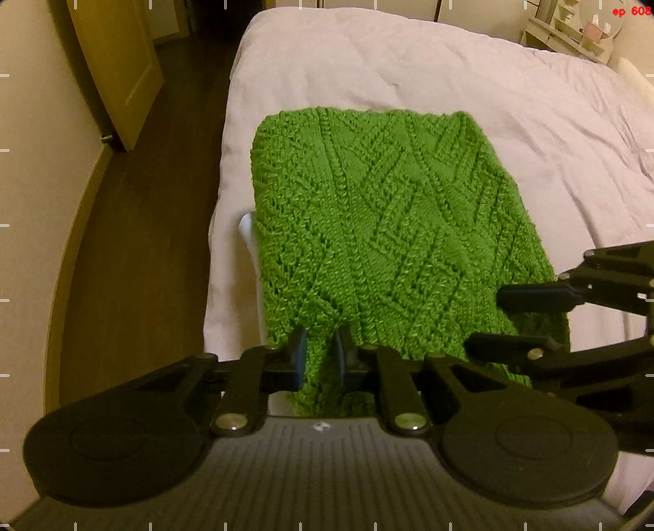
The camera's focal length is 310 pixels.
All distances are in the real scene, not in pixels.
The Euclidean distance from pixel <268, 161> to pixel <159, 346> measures seventy-seven centimetres.
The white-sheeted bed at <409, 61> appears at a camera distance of fifty-one centimetres.
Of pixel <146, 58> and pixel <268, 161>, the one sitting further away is pixel <146, 58>.
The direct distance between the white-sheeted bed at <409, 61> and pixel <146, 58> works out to one hundred thirty-five centimetres.
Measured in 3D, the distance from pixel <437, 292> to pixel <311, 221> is eight centimetres.
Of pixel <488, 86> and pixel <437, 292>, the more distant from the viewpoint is pixel <488, 86>.
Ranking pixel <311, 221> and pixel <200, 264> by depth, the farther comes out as pixel <200, 264>.
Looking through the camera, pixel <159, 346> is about seventy-six centimetres away.
